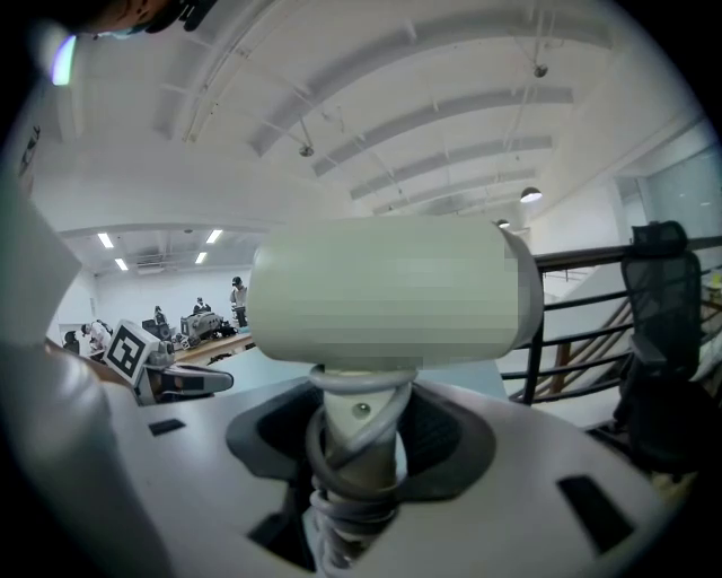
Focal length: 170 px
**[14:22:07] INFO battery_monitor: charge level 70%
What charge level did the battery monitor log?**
The battery monitor logged a charge level of 70%.

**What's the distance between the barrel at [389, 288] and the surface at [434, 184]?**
about 6.12 m

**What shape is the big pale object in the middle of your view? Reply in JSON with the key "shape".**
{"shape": "cylinder"}

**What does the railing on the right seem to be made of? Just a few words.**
Dark metal, it seems

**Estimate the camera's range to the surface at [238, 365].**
about 0.69 m

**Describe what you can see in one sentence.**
A large pale object on a cable-wrapped stand fills the middle of a wide fisheye view of a bright white room, with a black office chair and a railing on the right and some equipment in the background on the left.

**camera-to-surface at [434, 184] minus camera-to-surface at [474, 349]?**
about 4.56 m

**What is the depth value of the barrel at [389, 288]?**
about 0.06 m

